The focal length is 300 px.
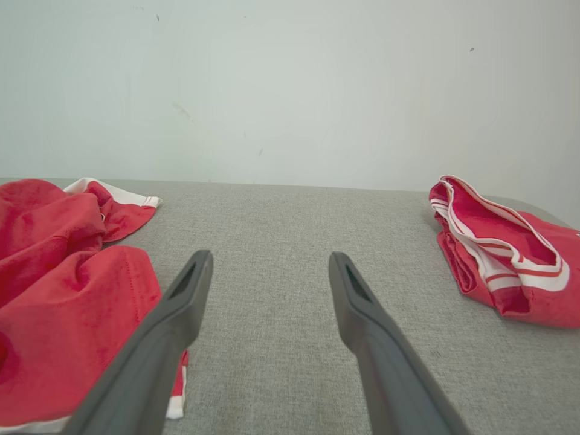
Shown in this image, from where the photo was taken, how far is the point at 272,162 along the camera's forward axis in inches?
24.00

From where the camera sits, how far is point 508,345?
20.7cm

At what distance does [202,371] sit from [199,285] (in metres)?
0.116

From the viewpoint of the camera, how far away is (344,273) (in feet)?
0.303

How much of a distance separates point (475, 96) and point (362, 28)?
230 millimetres

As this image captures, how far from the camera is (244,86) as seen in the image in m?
0.543

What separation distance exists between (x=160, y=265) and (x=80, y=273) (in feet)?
0.225

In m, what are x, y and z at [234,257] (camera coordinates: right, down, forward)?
(-0.050, 0.036, 0.264)

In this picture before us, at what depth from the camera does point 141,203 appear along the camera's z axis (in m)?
0.321

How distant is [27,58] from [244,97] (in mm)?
446

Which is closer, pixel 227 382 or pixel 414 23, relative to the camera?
pixel 227 382

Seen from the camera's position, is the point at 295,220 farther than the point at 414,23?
No

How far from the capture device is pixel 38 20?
509 mm

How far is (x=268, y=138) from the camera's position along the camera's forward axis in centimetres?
58.6

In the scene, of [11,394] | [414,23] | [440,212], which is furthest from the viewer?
[414,23]

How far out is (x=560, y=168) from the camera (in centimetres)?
58.7

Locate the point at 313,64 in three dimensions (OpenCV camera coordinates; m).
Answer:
(0.040, -0.266, 0.518)
